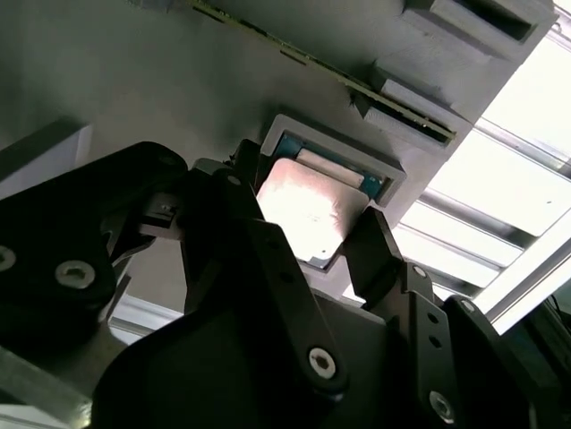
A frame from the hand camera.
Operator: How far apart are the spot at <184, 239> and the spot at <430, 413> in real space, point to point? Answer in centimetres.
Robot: 8.2 centimetres
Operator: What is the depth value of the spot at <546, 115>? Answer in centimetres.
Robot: 14.5 centimetres
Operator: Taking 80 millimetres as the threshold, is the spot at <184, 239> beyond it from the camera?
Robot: Yes
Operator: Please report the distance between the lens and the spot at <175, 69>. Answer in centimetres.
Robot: 13.4 centimetres
